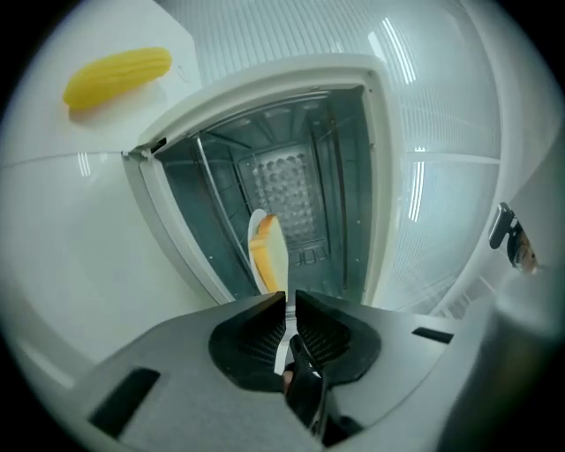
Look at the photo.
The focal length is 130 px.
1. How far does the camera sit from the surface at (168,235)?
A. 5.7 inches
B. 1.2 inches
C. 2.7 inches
A
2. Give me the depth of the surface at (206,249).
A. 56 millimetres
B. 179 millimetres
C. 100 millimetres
B
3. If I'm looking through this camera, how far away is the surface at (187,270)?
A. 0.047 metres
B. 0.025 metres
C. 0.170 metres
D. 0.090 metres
C
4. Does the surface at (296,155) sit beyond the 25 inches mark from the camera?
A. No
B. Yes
A
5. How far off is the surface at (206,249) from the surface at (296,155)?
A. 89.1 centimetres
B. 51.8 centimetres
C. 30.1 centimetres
C
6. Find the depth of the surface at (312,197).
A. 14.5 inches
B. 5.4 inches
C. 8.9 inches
A
